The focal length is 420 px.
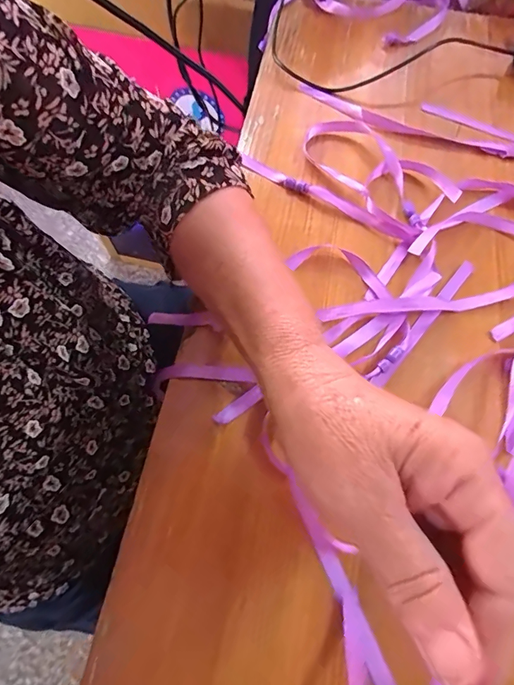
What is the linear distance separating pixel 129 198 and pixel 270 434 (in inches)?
6.97

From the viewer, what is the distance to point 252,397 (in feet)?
0.914

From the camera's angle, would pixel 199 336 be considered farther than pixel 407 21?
No

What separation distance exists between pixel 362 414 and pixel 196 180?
0.175 metres

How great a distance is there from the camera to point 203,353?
0.982ft

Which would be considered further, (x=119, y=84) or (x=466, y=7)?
(x=466, y=7)

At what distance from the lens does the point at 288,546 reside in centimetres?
25.0

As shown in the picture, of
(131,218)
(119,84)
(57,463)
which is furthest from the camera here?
(57,463)

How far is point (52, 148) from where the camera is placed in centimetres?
23.2

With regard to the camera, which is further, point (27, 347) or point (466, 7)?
point (466, 7)

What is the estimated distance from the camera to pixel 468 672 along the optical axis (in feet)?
0.407

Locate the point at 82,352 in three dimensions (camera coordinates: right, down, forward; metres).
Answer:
(-0.128, 0.008, 0.322)

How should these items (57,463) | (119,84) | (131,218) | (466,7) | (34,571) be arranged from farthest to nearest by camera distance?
(466,7) → (34,571) → (57,463) → (131,218) → (119,84)

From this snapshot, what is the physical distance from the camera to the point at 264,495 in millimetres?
262

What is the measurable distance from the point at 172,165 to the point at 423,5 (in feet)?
1.328

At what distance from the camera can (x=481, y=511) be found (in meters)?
0.138

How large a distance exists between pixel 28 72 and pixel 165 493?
0.780 feet

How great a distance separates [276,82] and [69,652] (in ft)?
3.508

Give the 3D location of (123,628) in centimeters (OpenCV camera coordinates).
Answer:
(-7.2, 15.6, 23.9)

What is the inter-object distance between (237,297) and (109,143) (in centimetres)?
12.1

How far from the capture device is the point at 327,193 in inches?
13.38

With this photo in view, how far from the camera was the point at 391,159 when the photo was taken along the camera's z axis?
1.141 feet

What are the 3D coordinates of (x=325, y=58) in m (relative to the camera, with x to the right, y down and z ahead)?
(0.069, -0.284, 0.416)
